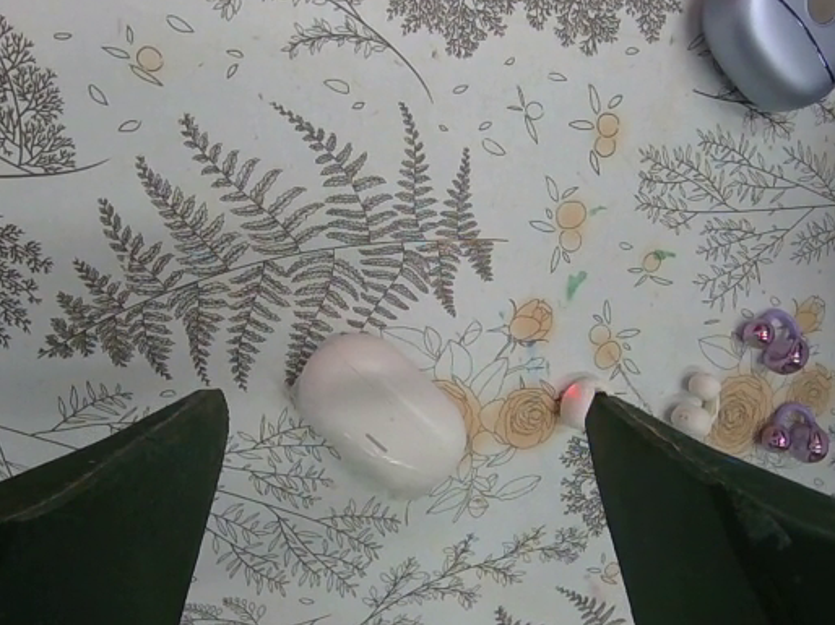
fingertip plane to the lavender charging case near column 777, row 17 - 148mm
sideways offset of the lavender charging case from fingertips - 130mm right
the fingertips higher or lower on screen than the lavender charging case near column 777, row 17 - lower
